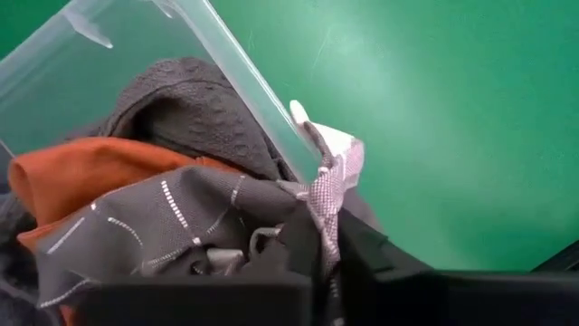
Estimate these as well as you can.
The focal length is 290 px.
| depth at the dark grey towel @ (189, 100) | 0.13m |
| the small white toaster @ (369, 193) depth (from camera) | Can't see any small white toaster |
| closer to camera (the surface at (320, 208) vs the surface at (510, 54)) | The surface at (320, 208) |
| closest to lens, the surface at (455, 171) or the grey checked towel @ (163, 225) | The grey checked towel @ (163, 225) |
| lens-to-surface at (363, 258) distance | 0.07m |
| shallower of the rust orange towel @ (81, 167) and the surface at (84, 71) | The rust orange towel @ (81, 167) |
